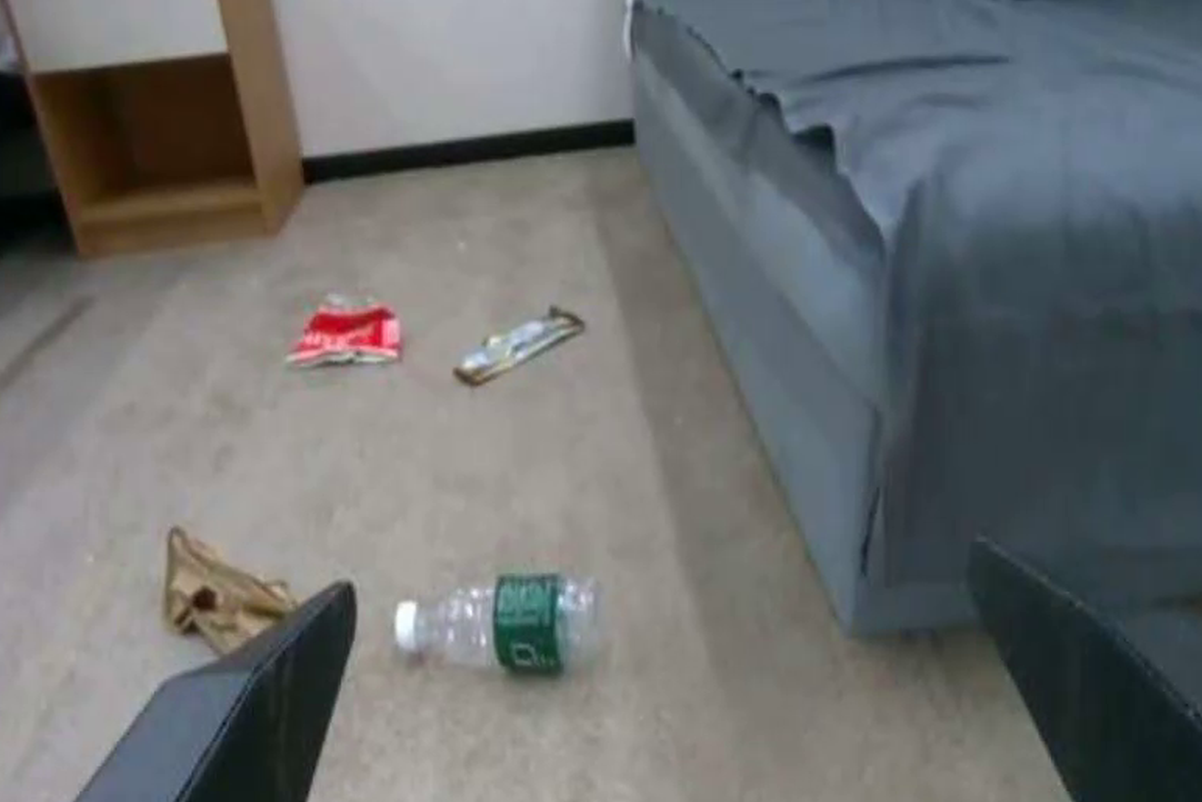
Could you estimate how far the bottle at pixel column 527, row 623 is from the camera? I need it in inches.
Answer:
24.9 inches
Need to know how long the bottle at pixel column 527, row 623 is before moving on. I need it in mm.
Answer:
175 millimeters
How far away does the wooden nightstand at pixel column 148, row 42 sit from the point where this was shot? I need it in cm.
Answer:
143.7 centimeters
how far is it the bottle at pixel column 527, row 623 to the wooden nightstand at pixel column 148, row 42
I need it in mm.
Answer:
1340 millimeters
